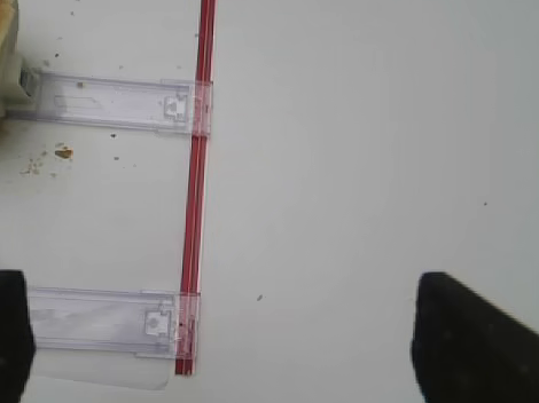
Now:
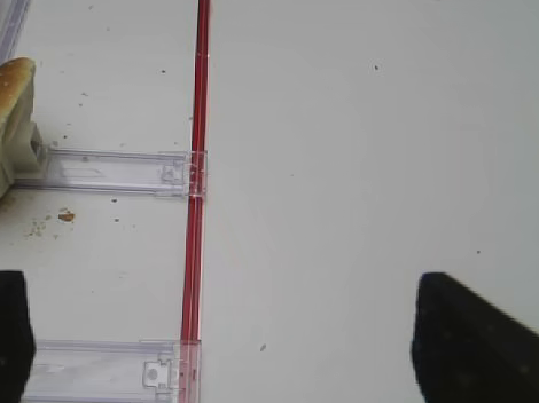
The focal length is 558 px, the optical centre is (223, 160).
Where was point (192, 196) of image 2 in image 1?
[195, 134]
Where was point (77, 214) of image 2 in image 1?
[74, 150]
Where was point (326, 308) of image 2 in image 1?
[324, 260]
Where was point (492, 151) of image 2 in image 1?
[522, 87]
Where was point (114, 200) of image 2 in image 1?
[113, 135]
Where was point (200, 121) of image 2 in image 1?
[206, 40]
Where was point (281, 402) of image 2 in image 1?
[273, 351]
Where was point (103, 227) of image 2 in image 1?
[102, 166]
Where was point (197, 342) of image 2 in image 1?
[197, 295]
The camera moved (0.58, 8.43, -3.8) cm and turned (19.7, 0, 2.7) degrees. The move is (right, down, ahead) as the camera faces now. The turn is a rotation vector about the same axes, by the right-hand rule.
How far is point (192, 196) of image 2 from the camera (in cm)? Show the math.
Same point in image 1: (195, 134)
Lens distortion: small
With the camera's turn undone = (195, 134) rotated by (-19.7, 0, -2.7) degrees = (197, 332)
Parallax in y = 332 - 196 = 136 px
Pixels from centre = 332 - 160 = 172 px
Depth = (focal length × move down - pixels from centre × move ahead) / parallax = (558 × 8.43 - 172 × (-3.8)) / 136 = (4703.94 - (-653.6)) / 136 = 5357.54 / 136 = 39.4 cm
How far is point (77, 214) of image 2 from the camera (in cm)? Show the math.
Same point in image 1: (74, 150)
Lens distortion: small
With the camera's turn undone = (74, 150) rotated by (-19.7, 0, -2.7) degrees = (70, 356)
Parallax in y = 356 - 214 = 142 px
Pixels from centre = 356 - 160 = 196 px
Depth = (focal length × move down - pixels from centre × move ahead) / parallax = (558 × 8.43 - 196 × (-3.8)) / 142 = (4703.94 - (-744.8)) / 142 = 5448.74 / 142 = 38.4 cm
